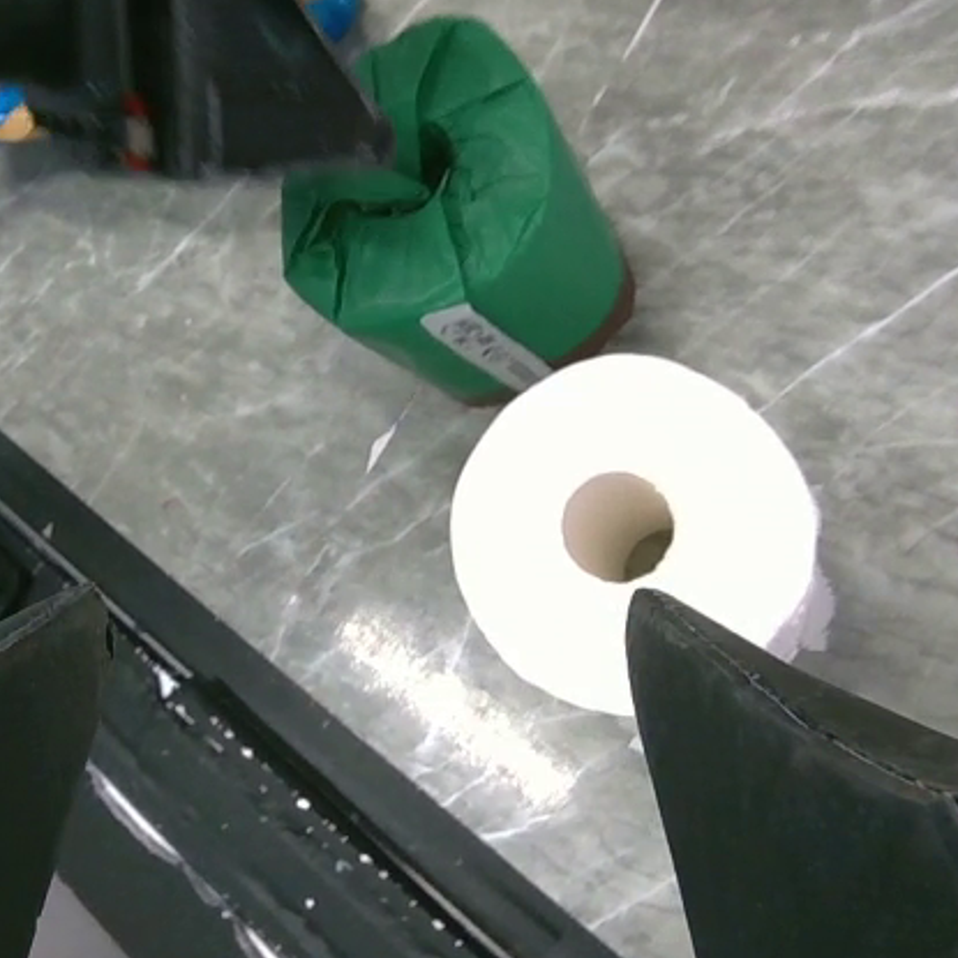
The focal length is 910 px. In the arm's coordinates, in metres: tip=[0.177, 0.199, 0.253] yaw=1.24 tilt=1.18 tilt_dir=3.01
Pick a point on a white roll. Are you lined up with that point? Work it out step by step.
White roll: at (633, 527)
Going straight down, the gripper lands at: (590, 672)
Offset right in the image ≈ 0.014 m
Offset up in the image ≈ 0.045 m
Image right, in the arm's axes = (cos(yaw), sin(yaw)) = (cos(1.24), sin(1.24)) = (0.325, 0.946)
Image up, in the arm's axes = (-sin(yaw), cos(yaw)) = (-0.946, 0.325)
Move = offset right × image right + offset up × image up = 0.014 × (0.325, 0.946) + 0.045 × (-0.946, 0.325) = (-0.038, 0.028) m
Target = tip + move = (0.177, 0.199) + (-0.038, 0.028) = (0.139, 0.227) m
Length of the move = √((-0.038)² + 0.028²) = 0.047 m
Lined up (within 0.02 m)? 0.047 ≥ 0.02, so no
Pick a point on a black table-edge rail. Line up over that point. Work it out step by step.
Black table-edge rail: at (331, 850)
Going straight down, the gripper lands at: (590, 672)
Offset right in the image ≈ -0.147 m
Offset up in the image ≈ -0.067 m
Image right, in the arm's axes = (cos(yaw), sin(yaw)) = (cos(1.24), sin(1.24)) = (0.325, 0.946)
Image up, in the arm's axes = (-sin(yaw), cos(yaw)) = (-0.946, 0.325)
Move = offset right × image right + offset up × image up = -0.147 × (0.325, 0.946) + (-0.067) × (-0.946, 0.325) = (0.016, -0.161) m
Target = tip + move = (0.177, 0.199) + (0.016, -0.161) = (0.193, 0.038) m
Length of the move = √(0.016² + (-0.161)²) = 0.162 m
Lined up already (within 0.02 m)? 0.162 ≥ 0.02, so no
